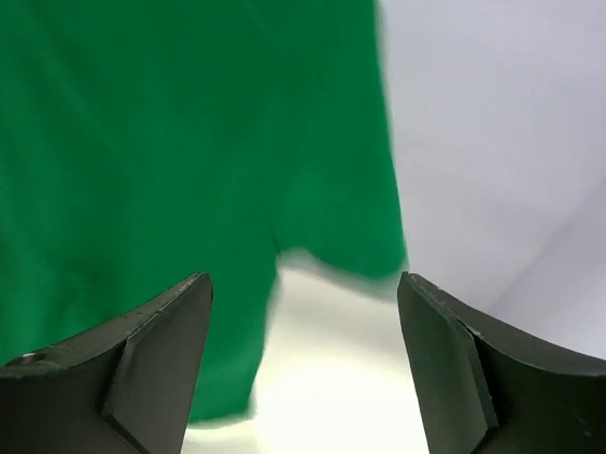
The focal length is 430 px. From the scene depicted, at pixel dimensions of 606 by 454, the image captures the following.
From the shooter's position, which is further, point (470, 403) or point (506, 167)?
point (506, 167)

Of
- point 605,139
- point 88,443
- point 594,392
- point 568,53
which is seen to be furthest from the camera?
point 605,139

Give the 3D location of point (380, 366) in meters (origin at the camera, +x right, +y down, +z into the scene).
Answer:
(0.134, 0.241, 0.736)

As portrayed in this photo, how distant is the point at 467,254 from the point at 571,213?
17.9cm

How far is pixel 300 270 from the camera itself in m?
0.862

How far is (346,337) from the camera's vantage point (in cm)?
76.7

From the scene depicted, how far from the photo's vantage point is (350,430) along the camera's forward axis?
2.101ft

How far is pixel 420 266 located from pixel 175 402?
756mm

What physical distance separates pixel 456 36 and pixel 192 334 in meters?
0.584

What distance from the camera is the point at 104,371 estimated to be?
74 mm

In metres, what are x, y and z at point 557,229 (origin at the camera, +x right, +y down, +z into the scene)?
(0.425, 0.004, 0.703)

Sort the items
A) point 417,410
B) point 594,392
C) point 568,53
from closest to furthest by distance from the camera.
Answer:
1. point 594,392
2. point 568,53
3. point 417,410

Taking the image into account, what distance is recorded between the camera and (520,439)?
6.5 centimetres

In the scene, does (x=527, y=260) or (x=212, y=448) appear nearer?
(x=212, y=448)

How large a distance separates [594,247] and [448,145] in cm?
25.5

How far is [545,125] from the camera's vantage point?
612 mm

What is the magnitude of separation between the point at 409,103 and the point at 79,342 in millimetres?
628

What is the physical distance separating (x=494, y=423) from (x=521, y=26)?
61.4 cm

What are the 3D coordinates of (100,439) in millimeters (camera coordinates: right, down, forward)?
(-35, 36, 72)

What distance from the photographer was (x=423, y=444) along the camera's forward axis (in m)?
0.651

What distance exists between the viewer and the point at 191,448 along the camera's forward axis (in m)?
0.573

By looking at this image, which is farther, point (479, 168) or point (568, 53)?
point (479, 168)

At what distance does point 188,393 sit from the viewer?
12.3cm
